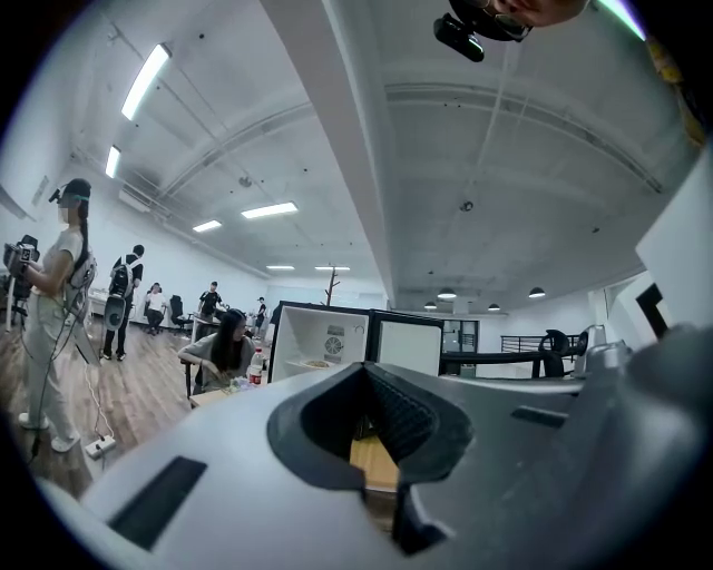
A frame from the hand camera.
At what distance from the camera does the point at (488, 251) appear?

12.0 ft.

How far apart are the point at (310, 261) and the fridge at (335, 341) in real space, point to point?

18.7 ft.

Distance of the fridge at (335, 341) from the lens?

2.6 ft.

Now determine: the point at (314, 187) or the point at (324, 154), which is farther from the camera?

The point at (314, 187).

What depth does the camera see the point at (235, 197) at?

10.2 ft.

